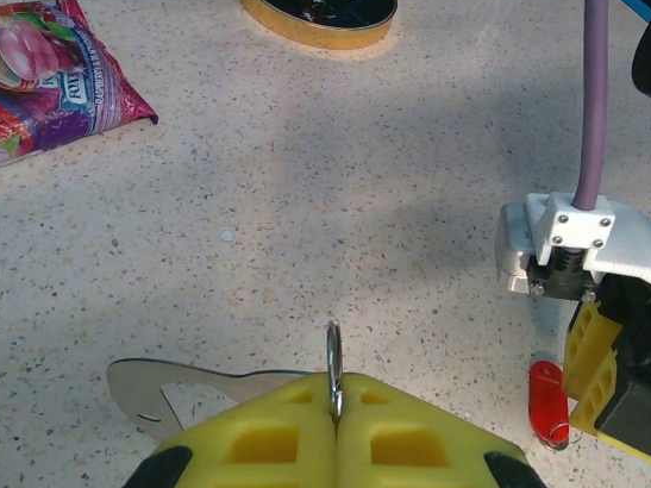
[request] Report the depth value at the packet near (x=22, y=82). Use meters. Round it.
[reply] I'd estimate 0.28 m.
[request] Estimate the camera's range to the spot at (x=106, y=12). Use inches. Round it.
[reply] Maybe 15 in.
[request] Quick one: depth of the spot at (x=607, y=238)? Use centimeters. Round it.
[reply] Roughly 18 cm from the viewpoint.
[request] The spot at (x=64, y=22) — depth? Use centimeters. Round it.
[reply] Estimated at 32 cm.
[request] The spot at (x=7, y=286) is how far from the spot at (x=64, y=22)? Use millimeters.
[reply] Approximately 196 mm.
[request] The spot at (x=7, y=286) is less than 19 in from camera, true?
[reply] yes
